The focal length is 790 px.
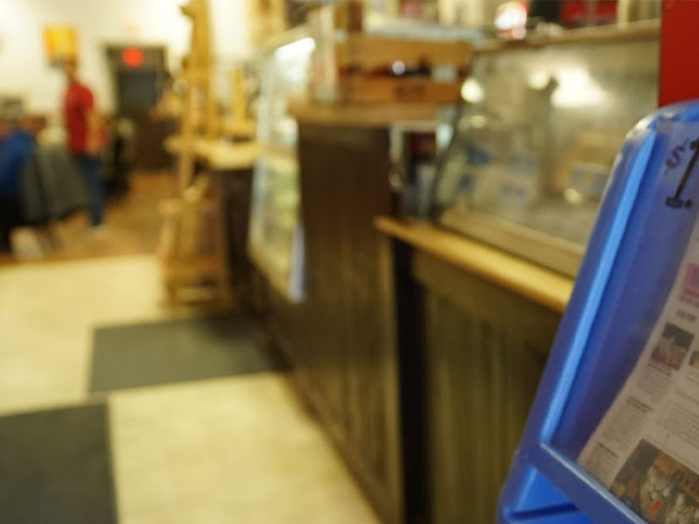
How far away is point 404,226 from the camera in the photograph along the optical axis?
2038 millimetres

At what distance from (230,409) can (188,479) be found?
0.62 meters

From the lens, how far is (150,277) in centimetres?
592

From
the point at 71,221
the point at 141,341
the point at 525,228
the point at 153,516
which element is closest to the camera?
the point at 525,228

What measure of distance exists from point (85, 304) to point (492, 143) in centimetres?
395

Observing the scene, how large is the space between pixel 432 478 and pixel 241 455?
43.7 inches

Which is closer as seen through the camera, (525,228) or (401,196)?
(525,228)

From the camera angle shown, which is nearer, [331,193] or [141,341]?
[331,193]

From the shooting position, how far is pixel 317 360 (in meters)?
3.09

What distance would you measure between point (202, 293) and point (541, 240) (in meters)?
3.85

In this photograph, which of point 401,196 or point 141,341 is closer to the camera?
point 401,196

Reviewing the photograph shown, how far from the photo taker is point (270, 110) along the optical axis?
474 centimetres

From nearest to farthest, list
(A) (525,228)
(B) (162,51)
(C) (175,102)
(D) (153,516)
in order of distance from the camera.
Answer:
1. (A) (525,228)
2. (D) (153,516)
3. (C) (175,102)
4. (B) (162,51)

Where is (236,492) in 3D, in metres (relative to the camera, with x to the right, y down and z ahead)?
(-0.37, 0.78, 2.75)

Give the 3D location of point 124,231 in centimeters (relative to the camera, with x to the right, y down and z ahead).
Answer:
(-211, -29, 796)

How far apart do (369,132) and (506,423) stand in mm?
901

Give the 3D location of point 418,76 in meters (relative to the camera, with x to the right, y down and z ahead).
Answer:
(0.21, -0.55, 2.33)

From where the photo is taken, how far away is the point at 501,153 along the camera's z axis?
6.05 feet

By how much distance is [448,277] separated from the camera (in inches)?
71.1

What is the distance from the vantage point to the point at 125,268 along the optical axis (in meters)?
6.21

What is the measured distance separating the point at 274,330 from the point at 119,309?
1.45 meters

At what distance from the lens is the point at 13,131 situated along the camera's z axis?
7413 mm

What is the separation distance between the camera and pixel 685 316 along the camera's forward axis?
777 mm
